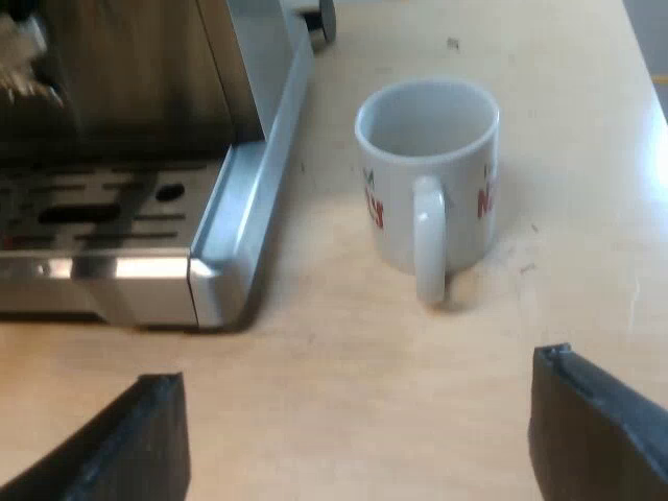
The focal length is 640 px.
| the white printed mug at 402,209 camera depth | 36.0cm. |
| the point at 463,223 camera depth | 37.0cm. |
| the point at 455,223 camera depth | 36.7cm. |
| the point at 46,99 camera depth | 44.1cm. |
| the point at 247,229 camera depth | 38.7cm. |
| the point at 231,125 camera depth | 43.6cm. |
